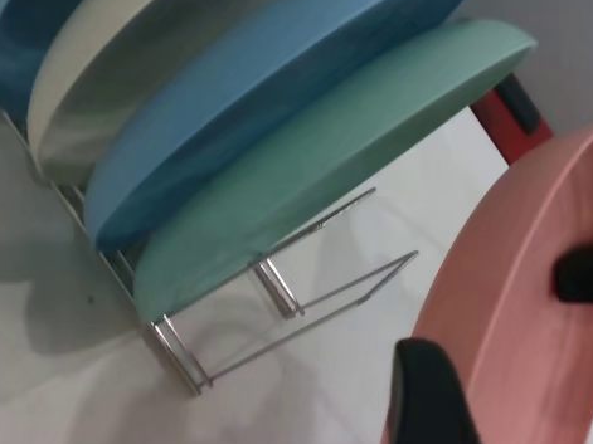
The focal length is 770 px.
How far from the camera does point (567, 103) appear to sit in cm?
138.3

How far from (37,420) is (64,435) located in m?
0.01

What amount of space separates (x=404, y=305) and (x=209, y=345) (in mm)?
178

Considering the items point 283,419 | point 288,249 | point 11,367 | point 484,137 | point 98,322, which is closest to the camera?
point 11,367

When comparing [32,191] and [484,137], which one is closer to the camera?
[32,191]

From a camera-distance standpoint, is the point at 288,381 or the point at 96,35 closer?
the point at 96,35

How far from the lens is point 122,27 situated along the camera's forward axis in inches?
9.38

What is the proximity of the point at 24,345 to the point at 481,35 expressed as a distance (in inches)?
8.50

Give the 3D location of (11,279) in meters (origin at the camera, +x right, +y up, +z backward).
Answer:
(-0.120, -0.025, -0.324)

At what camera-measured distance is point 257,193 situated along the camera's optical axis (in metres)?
0.24

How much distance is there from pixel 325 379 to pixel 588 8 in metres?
1.09

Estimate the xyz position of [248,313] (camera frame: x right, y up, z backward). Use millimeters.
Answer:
(-26, -49, -412)

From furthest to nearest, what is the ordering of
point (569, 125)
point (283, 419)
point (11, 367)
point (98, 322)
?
point (569, 125) > point (283, 419) > point (98, 322) > point (11, 367)

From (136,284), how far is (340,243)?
8.51 inches

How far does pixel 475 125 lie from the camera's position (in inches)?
28.32

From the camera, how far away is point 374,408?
1.493ft

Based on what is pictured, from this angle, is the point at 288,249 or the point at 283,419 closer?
the point at 283,419

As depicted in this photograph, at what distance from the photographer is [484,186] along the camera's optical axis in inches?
26.80

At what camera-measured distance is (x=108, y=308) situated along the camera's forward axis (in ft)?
1.16

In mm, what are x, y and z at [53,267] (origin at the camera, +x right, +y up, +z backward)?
(-108, -20, -340)

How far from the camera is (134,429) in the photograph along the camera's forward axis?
33.7cm

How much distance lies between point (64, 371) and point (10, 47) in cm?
13.5

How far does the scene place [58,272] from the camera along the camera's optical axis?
341 millimetres
